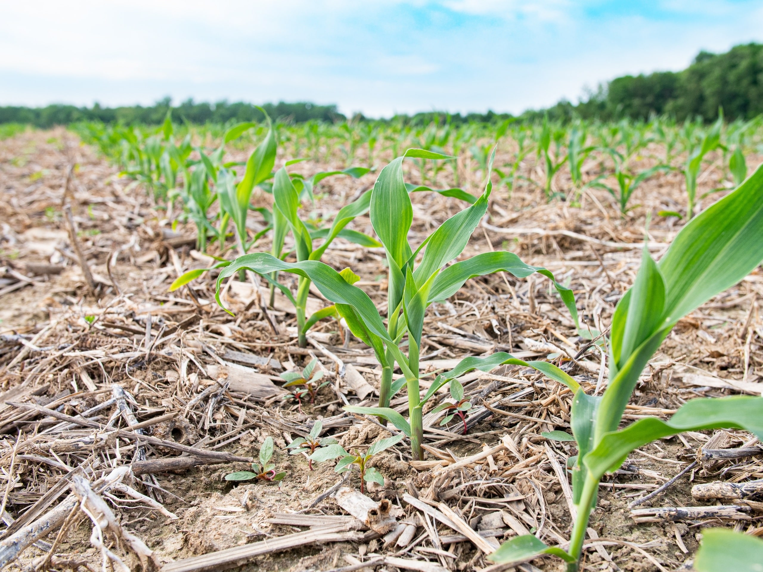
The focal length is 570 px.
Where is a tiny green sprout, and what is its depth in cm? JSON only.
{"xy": [357, 459], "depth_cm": 37.0}
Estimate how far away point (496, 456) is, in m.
0.39
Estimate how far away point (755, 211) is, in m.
0.26
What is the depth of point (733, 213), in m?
0.26
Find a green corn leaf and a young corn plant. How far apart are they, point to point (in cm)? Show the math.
Green corn leaf: pixel (322, 283), depth ≈ 36.9 cm
Young corn plant: pixel (406, 289), depth ≈ 35.4 cm
Gap in the image plane ≈ 5.4 cm
Depth gap = 36.9 − 35.4 = 1.5 cm
Total distance = √(gap in the image plane² + depth gap²) = √(5.4² + 1.5²) = 5.6 cm
